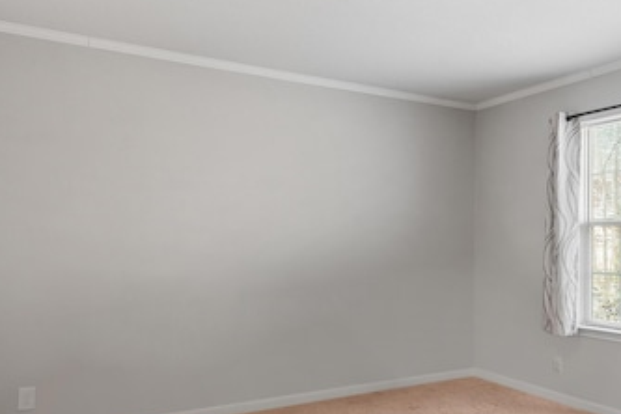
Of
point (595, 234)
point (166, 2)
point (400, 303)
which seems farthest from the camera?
point (400, 303)

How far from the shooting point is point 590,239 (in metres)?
4.27

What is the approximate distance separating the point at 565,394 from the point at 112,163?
11.4 ft

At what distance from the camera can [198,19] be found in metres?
3.65

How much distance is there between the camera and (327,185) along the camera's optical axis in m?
4.78

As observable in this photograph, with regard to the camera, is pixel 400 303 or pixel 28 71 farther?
pixel 400 303

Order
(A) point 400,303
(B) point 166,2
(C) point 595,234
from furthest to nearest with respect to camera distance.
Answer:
1. (A) point 400,303
2. (C) point 595,234
3. (B) point 166,2

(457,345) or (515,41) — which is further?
(457,345)

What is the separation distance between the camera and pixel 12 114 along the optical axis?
391 centimetres

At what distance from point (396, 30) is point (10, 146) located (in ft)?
7.59

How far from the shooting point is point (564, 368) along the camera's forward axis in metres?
4.32

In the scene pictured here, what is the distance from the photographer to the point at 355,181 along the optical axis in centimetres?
489

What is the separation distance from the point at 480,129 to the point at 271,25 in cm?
241

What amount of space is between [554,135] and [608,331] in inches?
57.4

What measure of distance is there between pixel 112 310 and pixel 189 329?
0.49 metres

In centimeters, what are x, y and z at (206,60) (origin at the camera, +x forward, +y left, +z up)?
(438, 67, 97)

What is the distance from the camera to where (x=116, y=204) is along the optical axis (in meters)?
4.12

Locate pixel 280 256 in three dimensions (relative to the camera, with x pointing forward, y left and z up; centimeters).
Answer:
(458, 20, -36)

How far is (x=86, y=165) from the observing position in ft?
13.3

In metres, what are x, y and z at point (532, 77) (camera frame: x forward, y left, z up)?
(4.48, -1.66, 0.97)

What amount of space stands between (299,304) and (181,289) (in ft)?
2.81

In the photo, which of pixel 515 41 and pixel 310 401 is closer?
pixel 515 41

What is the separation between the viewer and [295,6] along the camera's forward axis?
3.36m
